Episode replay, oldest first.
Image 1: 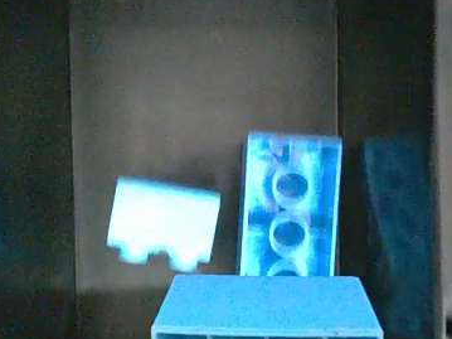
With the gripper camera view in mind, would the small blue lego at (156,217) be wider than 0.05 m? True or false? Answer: false
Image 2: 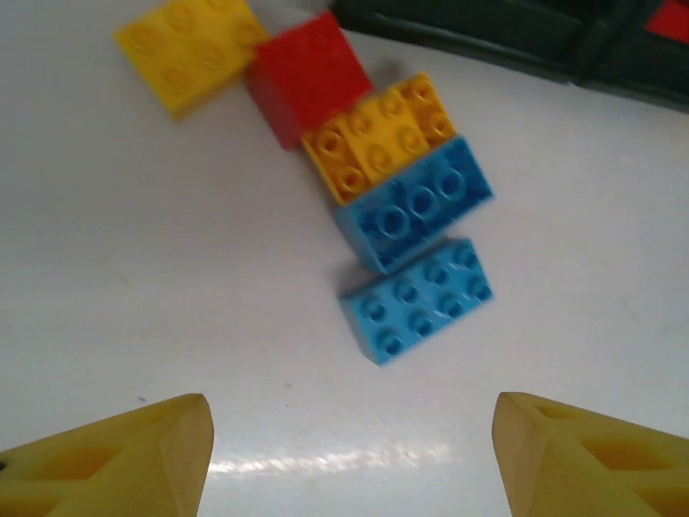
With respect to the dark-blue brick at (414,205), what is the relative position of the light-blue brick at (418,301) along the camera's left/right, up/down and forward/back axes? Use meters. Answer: 0.00 m right / 0.04 m down / 0.00 m forward
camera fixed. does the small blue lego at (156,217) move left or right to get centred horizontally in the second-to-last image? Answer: right
